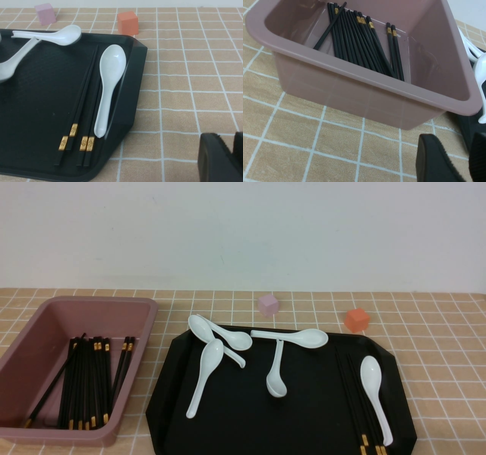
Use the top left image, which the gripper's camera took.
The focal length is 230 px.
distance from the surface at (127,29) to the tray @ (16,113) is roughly 27 centimeters
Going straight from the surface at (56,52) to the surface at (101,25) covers 13 centimeters.
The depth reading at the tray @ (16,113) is 32 centimeters.
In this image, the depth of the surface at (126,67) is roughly 36 centimeters.
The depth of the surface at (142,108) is 32 centimeters.
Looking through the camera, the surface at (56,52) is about 43 centimeters away.
